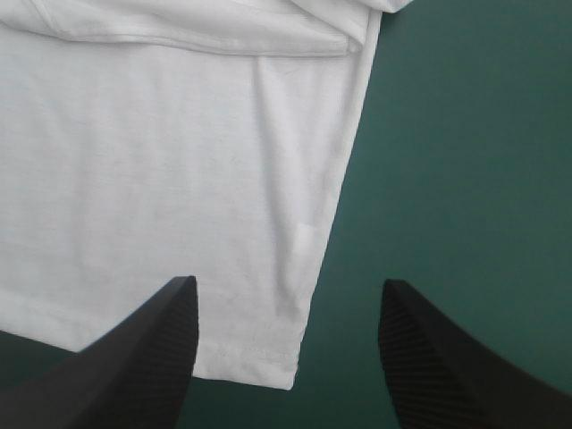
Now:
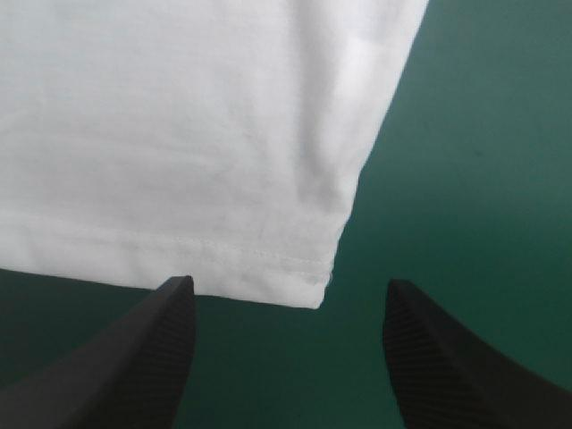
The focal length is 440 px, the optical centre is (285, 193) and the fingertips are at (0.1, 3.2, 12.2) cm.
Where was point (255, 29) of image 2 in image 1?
[250, 220]
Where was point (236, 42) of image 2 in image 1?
[240, 227]
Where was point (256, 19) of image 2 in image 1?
[251, 216]
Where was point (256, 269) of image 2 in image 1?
[251, 360]
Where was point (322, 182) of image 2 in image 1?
[289, 303]
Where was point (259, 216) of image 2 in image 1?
[253, 326]
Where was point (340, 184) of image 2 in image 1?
[300, 304]
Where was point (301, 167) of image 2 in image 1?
[277, 294]
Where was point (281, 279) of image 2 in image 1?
[266, 367]
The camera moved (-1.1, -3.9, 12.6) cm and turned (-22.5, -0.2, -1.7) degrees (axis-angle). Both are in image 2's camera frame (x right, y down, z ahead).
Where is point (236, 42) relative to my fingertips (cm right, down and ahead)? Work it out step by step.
Match in image 1: (240, 227)
Lens distortion: small
With the camera's turn undone = (240, 227) rotated by (22.5, 0.2, 1.7) degrees = (241, 48)
Shift in y = 48 − 42 = 6 px, too small to triangulate
Estimated depth ≈ 14.4 cm
Right of the camera = (x − centre x) × depth / focal length = (236 − 285) × 14.4 / 440 = -1.6 cm
Down from the camera = (y − centre y) × depth / focal length = (42 − 193) × 14.4 / 440 = -4.9 cm
From the fingertips = (right, down, depth) − fingertips = (-1.6, -4.9, 14.4) − (0.1, 3.2, 12.2) = (-1.7, -8.1, 2.2) cm
Between the fingers? no
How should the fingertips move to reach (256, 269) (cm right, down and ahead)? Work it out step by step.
Match in image 1: (251, 360)
Lens distortion: small
With the camera's turn undone = (251, 360) rotated by (22.5, 0.2, 1.7) degrees = (253, 179)
Shift in y = 179 − 269 = -90 px
Pixels from centre = 179 − 193 = -14 px
Depth = (focal length × move down − pixels from centre × move ahead) / shift = (440 × (-3.9) − (-14) × 12.6) / (-90) = (-1716 − (-176.4)) / (-90) = -1539.6 / (-90) = 17.1 cm
Right of the camera = (x − centre x) × depth / focal length = (256 − 285) × 17.1 / 440 = -1.1 cm
Down from the camera = (y − centre y) × depth / focal length = (269 − 193) × 17.1 / 440 = 3.0 cm
From the fingertips = (right, down, depth) − fingertips = (-1.1, 3.0, 17.1) − (0.1, 3.2, 12.2) = (-1.2, -0.2, 4.9) cm
Between the fingers? no
